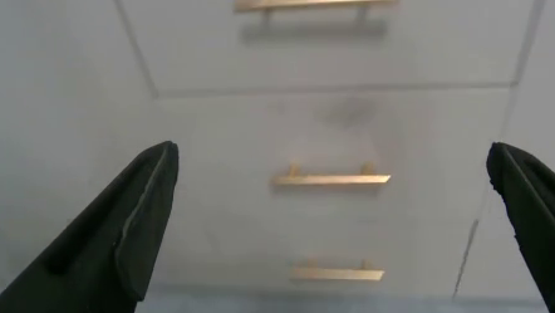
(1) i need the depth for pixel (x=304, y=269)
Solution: I'd say 65.5 cm.
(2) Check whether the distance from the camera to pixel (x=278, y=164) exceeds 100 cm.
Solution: No
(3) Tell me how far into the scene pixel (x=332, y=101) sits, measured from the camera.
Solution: About 44.1 cm.
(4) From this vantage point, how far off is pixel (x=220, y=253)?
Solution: The depth is 67.2 cm.
